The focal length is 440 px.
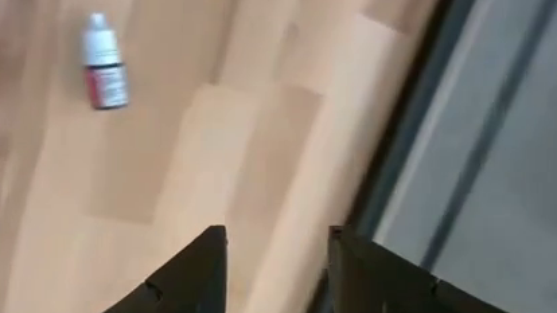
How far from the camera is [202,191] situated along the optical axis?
27.9 centimetres

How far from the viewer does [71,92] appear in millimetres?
229

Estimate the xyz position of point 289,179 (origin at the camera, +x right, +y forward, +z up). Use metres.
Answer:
(0.007, 0.303, -0.016)

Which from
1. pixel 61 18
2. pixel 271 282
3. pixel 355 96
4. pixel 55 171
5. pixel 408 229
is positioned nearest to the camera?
pixel 61 18

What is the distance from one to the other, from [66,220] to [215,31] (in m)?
0.142

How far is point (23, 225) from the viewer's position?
0.787ft

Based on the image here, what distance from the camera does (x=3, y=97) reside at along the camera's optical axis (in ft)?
0.710

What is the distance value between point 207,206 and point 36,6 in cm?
15.0

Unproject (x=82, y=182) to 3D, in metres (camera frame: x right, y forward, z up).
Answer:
(-0.114, 0.246, -0.015)

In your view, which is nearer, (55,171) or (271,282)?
(55,171)

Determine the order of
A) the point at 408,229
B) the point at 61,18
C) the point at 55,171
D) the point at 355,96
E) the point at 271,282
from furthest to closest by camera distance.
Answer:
the point at 408,229 → the point at 271,282 → the point at 355,96 → the point at 55,171 → the point at 61,18

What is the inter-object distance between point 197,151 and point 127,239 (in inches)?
2.83

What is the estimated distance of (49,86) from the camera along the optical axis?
0.734 feet

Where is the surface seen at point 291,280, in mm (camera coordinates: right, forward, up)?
(9, 333, -95)

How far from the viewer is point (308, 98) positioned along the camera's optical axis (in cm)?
28.9

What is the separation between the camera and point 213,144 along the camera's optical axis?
27.2 cm

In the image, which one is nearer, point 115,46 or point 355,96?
point 115,46

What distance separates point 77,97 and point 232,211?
0.121 metres

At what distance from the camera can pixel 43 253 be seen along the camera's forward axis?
24.9 centimetres

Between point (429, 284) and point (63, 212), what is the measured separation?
22.9 centimetres

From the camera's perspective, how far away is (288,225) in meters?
0.315

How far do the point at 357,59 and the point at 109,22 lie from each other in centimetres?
15.5

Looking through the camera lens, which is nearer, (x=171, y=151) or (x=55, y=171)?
(x=55, y=171)
